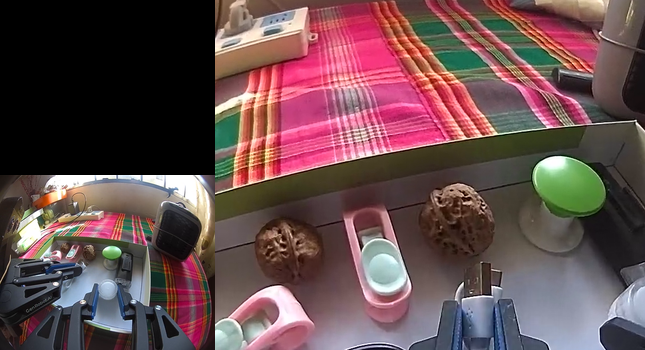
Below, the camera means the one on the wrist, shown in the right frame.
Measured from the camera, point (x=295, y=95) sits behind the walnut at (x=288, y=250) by 12 cm.
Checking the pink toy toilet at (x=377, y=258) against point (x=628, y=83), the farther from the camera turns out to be point (x=628, y=83).
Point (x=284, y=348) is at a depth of 11 cm.
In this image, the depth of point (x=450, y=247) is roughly 14 cm.
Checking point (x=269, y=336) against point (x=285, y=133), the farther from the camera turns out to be point (x=285, y=133).
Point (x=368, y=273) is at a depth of 12 cm.
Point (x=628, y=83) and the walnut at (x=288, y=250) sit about 22 cm from each other.
